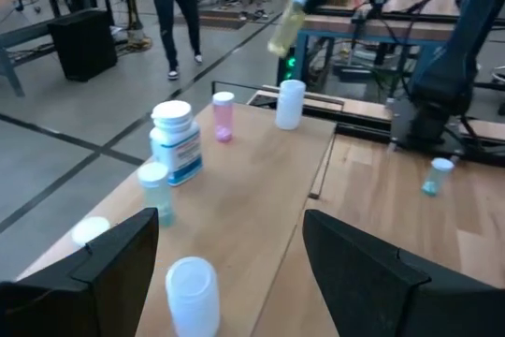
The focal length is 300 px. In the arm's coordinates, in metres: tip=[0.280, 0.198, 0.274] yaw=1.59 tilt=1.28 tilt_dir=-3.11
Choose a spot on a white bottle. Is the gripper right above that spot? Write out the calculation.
White bottle: pixel (192, 295)
Where the gripper would land: below the picture
Offset right in the picture ≈ -0.026 m
Offset up in the picture ≈ 0.023 m
Picture right, in the arm's axes = (cos(yaw), sin(yaw)) = (cos(1.59), sin(1.59)) = (-0.019, 1.000)
Picture up, in the arm's axes = (-sin(yaw), cos(yaw)) = (-1.000, -0.019)
Move = offset right * picture right + offset up * picture up = -0.026 * (-0.019, 1.000) + 0.023 * (-1.000, -0.019) = (-0.023, -0.026) m
Target = tip + move = (0.280, 0.198) + (-0.023, -0.026) = (0.257, 0.172) m
Distance to move = sqrt((-0.023)^2 + (-0.026)^2) = 0.035 m
Lined up (within 0.02 m)? 0.035 >= 0.02, so no
